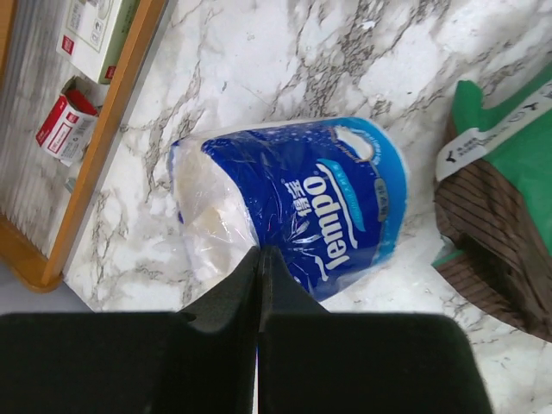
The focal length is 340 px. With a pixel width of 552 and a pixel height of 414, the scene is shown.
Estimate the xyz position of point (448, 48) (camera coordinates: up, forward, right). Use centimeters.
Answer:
(11.0, 22.6, 11.5)

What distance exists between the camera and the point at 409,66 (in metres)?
0.238

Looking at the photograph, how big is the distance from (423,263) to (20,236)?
0.507 metres

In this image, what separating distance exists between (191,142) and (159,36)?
0.645 ft

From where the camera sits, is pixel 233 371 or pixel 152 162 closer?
pixel 233 371

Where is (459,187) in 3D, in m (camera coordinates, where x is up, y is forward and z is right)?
(0.013, 0.187, 0.100)

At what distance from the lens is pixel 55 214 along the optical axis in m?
0.427

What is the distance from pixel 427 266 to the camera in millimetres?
269

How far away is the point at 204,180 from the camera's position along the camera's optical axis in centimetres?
16.3

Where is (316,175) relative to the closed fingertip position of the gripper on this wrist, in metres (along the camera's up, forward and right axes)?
(0.036, 0.012, 0.025)

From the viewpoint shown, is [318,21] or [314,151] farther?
[318,21]

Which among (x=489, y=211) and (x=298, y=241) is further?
(x=489, y=211)

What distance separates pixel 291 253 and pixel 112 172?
299 millimetres

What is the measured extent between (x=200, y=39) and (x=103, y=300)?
13.46 inches

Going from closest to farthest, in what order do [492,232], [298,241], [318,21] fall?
[298,241]
[492,232]
[318,21]

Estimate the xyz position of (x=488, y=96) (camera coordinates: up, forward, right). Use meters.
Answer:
(0.077, 0.225, 0.141)

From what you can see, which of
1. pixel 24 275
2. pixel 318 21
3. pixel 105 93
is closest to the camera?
pixel 318 21

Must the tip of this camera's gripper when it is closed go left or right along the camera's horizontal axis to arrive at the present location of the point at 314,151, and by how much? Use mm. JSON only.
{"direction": "right", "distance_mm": 25}

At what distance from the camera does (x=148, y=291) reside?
0.400m

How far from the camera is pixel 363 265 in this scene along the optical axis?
0.579ft

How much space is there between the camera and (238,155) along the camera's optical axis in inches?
6.01

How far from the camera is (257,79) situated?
0.282 meters

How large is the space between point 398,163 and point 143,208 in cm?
28.2

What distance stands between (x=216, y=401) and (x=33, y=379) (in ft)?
0.101

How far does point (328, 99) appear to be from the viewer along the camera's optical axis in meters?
0.265

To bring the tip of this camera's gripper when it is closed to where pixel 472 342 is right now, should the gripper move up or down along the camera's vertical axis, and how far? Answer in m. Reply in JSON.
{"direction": "down", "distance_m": 0.088}

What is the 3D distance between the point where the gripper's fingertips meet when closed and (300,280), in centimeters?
2.2
